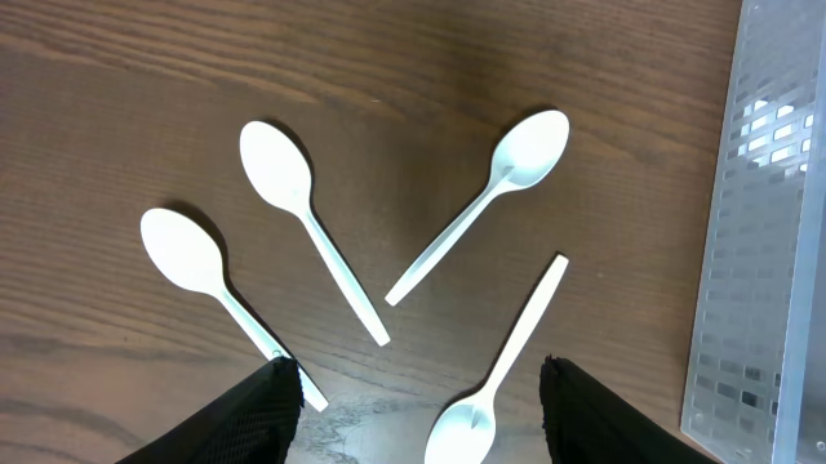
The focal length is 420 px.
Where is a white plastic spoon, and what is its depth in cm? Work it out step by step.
Location: (276, 168)
Edges: (249, 122), (382, 344)
Apparent size = sqrt((382 - 249)^2 + (344 - 122)^2) = 259 px
Physical size ≈ 16.9 cm
Distance = focal length * physical size / apparent size = 420 * 16.9 / 259 = 27.4 cm
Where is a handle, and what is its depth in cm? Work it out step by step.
Location: (340, 270)
Edges: (305, 215), (385, 343)
Apparent size = sqrt((385 - 305)^2 + (343 - 215)^2) = 151 px
Physical size ≈ 10.0 cm
Distance = focal length * physical size / apparent size = 420 * 10.0 / 151 = 27.8 cm
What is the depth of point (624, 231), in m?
0.28
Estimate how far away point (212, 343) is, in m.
0.27
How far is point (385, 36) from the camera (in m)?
0.30
